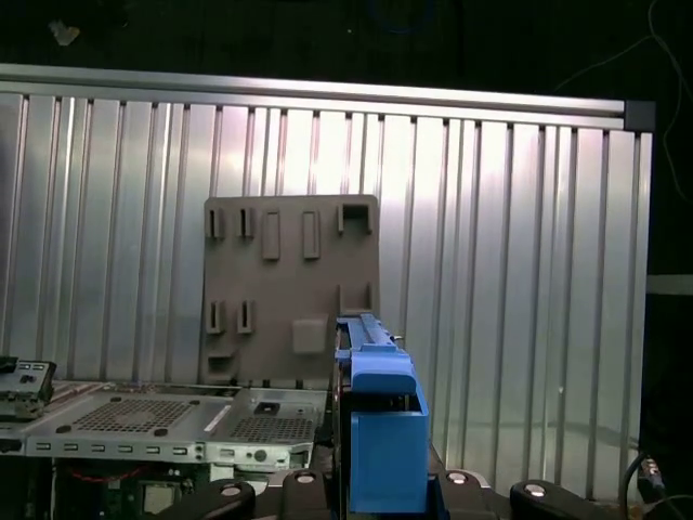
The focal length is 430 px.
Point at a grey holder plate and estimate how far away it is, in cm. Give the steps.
Pixel: (290, 287)
Edge pixels: (286, 387), (294, 196)
Apparent span = √((294 - 286)² + (387 - 196)²) = 191 px
True span ≈ 22.8 cm
Distance = focal length × true span / apparent span = 430 × 22.8 / 191 = 51.3 cm
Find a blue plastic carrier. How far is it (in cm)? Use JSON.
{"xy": [378, 428], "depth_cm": 11.1}
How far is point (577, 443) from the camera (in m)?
0.517
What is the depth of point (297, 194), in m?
0.518
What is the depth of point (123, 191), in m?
0.515
